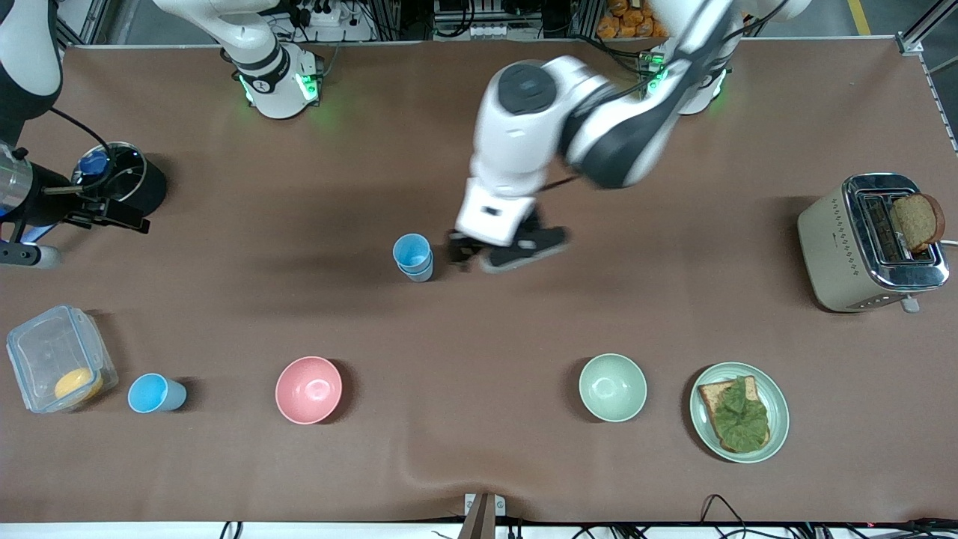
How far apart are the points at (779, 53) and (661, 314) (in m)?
0.827
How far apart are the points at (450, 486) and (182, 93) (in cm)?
121.3
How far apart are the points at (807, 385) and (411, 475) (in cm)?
83.3
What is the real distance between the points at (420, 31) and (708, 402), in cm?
208.4
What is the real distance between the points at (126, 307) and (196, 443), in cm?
36.3
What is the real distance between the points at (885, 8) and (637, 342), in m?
2.575
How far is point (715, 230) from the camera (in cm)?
114.8
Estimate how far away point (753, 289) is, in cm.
109.5
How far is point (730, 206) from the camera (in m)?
1.170
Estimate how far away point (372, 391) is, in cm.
104.3
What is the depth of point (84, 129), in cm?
128.3
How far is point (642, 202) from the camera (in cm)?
117.4
